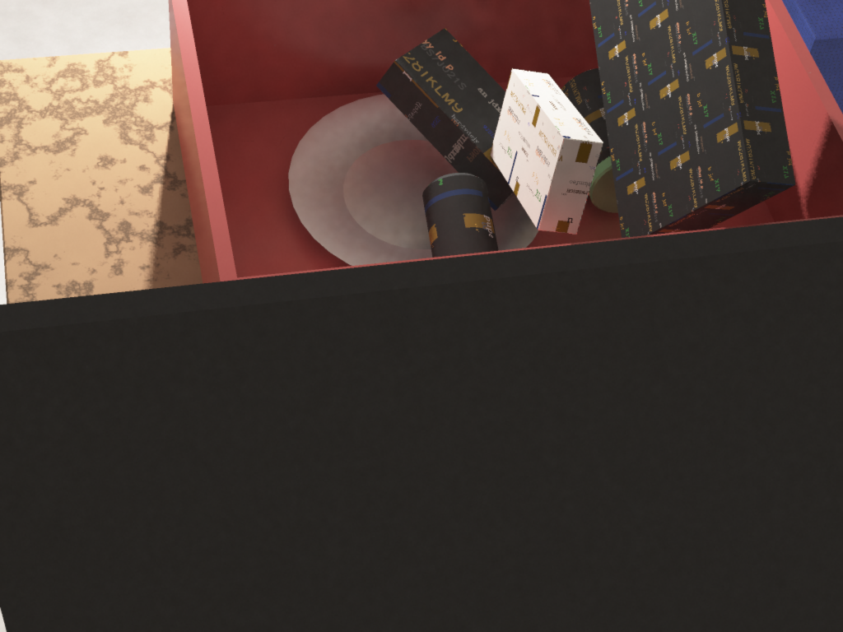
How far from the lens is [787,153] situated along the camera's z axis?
131.0cm

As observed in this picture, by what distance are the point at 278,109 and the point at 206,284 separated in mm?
726

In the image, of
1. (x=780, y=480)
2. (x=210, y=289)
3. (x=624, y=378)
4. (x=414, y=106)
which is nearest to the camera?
(x=210, y=289)

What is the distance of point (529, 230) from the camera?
150.3cm

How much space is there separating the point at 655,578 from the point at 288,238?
48.4 centimetres

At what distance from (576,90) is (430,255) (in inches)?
9.26

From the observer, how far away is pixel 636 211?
4.682ft

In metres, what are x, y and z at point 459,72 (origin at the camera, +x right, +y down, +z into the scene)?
(0.038, -0.240, 1.505)

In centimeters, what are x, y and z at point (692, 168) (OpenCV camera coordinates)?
(24.1, -13.1, 135.2)

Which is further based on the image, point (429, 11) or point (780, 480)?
point (429, 11)

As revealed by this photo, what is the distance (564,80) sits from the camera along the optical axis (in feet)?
5.474

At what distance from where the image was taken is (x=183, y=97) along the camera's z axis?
142.1 cm

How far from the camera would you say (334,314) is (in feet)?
3.013

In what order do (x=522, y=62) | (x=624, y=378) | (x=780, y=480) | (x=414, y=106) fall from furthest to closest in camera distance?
(x=522, y=62) → (x=414, y=106) → (x=780, y=480) → (x=624, y=378)

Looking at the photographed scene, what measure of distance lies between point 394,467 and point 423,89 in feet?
1.684

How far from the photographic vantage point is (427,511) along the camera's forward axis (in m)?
1.130

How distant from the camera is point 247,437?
1002mm

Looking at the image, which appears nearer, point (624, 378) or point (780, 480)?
point (624, 378)

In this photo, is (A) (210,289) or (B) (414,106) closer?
(A) (210,289)

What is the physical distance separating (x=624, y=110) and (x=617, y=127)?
0.019m

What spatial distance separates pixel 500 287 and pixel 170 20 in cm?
68.4

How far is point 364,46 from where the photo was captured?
1.573 m

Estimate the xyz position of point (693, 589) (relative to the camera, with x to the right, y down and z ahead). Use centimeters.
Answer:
(23.9, 24.1, 134.0)
